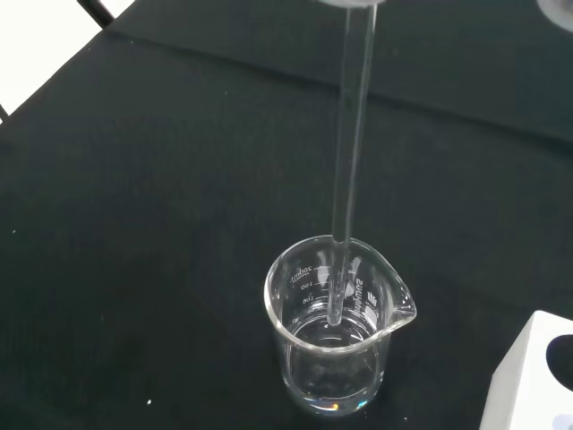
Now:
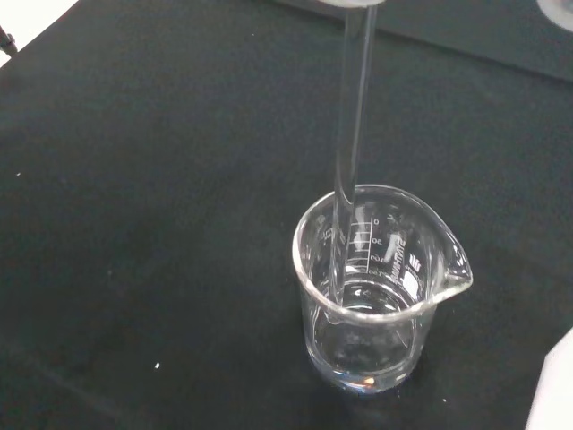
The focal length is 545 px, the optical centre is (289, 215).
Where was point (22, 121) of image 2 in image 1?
[17, 181]
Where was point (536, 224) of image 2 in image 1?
[482, 256]
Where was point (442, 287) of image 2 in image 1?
[392, 320]
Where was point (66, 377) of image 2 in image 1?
[68, 417]
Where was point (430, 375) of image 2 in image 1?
[392, 397]
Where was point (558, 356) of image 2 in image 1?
[499, 374]
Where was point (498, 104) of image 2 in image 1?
[446, 149]
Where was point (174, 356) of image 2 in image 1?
[164, 393]
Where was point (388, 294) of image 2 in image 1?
[353, 326]
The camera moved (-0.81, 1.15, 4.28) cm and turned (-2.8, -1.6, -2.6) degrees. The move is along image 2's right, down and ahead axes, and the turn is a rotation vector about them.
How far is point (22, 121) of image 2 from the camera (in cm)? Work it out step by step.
In image 1: (17, 181)
Lens distortion: small
Without the rotation = (17, 181) rotated by (2.8, 1.6, 2.6) degrees = (37, 143)
Shift in y = 143 - 121 = 22 px
Pixels from centre = 143 - 215 = -72 px
Depth = (focal length × move down - pixels from centre × move ahead) / shift = (545 × 1.15 - (-72) × 4.28) / 22 = (626.75 - (-308.16)) / 22 = 934.91 / 22 = 42.5 cm
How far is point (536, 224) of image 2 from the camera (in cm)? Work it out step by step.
In image 1: (482, 256)
Lens distortion: small
Without the rotation = (482, 256) rotated by (2.8, 1.6, 2.6) degrees = (497, 239)
Shift in x = 497 - 536 = -39 px
Pixels from centre = 497 - 289 = 208 px
Depth = (focal length × move right - pixels from centre × move ahead) / shift = (545 × (-0.81) - 208 × 4.28) / (-39) = (-441.45 - 890.24) / (-39) = -1331.69 / (-39) = 34.1 cm
